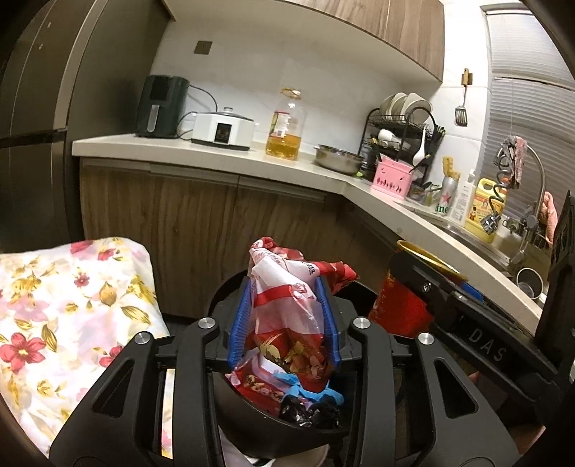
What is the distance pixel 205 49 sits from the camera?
831mm

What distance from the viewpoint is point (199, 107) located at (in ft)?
3.148

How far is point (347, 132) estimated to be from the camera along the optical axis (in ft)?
3.887

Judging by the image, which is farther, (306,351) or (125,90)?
(125,90)

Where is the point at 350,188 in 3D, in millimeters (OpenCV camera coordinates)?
(202, -125, 647)

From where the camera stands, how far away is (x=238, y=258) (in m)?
0.754

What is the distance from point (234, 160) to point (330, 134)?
30.72 inches

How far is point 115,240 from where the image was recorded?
1.071 ft

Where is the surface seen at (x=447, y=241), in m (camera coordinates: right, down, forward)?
(0.277, 0.023, 0.299)

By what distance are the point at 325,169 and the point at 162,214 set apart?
696mm

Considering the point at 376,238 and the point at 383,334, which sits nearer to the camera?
the point at 383,334

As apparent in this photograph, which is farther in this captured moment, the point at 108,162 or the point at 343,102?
the point at 343,102

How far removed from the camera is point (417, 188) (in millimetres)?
920

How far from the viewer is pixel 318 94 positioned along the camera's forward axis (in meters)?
1.060

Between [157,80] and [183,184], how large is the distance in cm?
57.9

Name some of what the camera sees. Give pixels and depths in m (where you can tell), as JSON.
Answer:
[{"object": "cup", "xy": [399, 301], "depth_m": 0.130}, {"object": "floral cloth", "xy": [72, 305]}, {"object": "black trash bin", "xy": [225, 289]}]

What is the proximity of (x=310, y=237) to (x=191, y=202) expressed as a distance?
1.386 ft

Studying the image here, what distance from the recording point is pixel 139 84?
751mm
